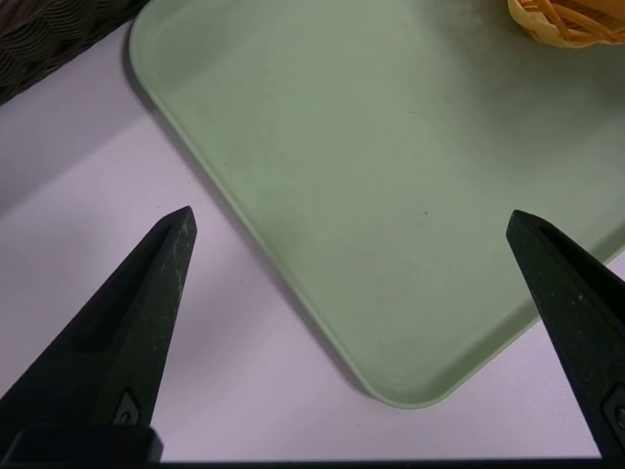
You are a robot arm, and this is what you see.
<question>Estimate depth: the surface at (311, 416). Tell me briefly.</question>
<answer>About 0.235 m from the camera.</answer>
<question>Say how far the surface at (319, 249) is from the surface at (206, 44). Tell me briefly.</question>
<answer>I get 0.132 m.</answer>
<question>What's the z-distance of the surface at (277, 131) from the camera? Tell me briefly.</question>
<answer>0.239 m or so.</answer>
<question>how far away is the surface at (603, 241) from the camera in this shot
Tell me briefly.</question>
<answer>0.251 m, roughly.</answer>
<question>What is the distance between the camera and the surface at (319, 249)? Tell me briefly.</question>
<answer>Its depth is about 0.238 m.</answer>
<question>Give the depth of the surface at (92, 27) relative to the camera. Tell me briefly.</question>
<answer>The surface at (92, 27) sits about 0.213 m away.</answer>
